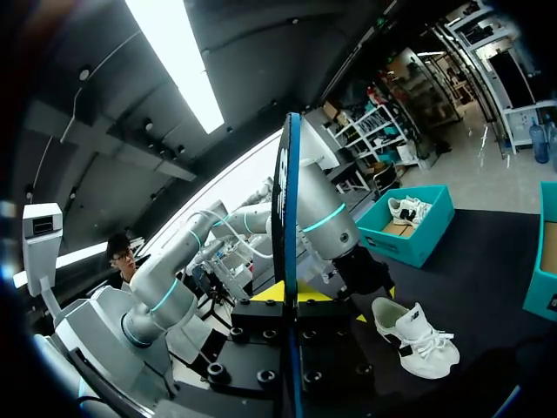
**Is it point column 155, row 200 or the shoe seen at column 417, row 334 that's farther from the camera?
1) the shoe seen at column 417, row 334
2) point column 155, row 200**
2)

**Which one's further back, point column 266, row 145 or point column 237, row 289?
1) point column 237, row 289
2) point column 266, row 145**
2)

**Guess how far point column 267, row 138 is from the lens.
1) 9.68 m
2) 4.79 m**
2)

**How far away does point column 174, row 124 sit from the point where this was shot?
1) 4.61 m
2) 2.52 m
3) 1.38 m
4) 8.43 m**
2)

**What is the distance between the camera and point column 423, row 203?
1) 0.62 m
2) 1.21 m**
1)

